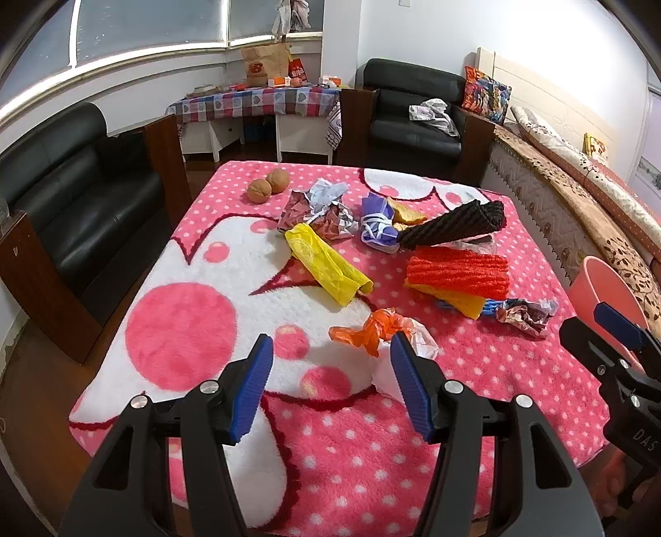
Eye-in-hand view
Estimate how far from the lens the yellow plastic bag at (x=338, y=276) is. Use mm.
Approximately 211 millimetres.
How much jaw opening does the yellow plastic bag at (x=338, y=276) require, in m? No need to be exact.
Around 0.03 metres, I'd say.
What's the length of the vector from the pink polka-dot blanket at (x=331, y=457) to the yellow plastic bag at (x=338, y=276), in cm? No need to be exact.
Around 14 centimetres, point to point.
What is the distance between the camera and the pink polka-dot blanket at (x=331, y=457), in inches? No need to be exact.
5 inches, roughly.
